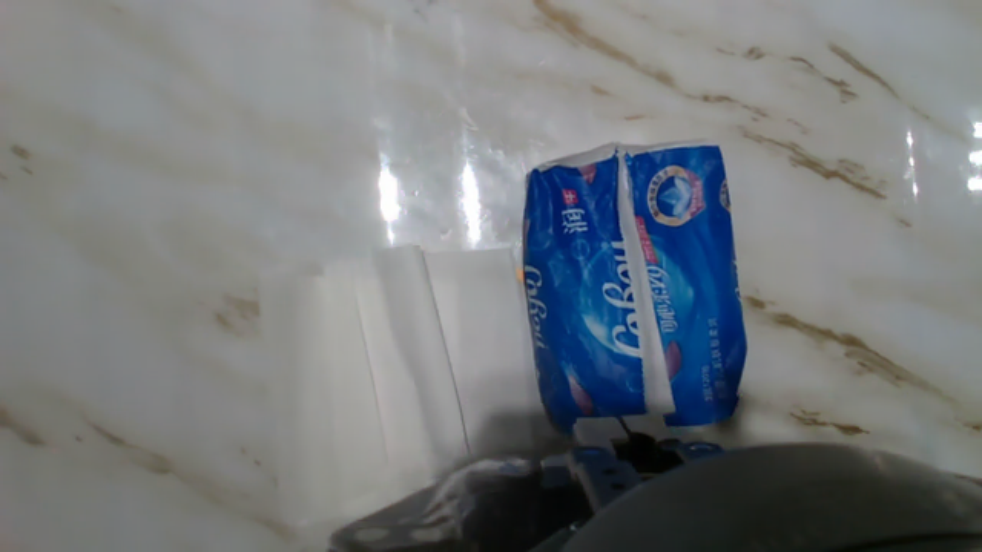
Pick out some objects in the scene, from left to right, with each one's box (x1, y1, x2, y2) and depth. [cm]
- white tissue paper: [261, 247, 552, 526]; 38.3 cm
- blue tissue pack: [523, 144, 747, 432]; 34.6 cm

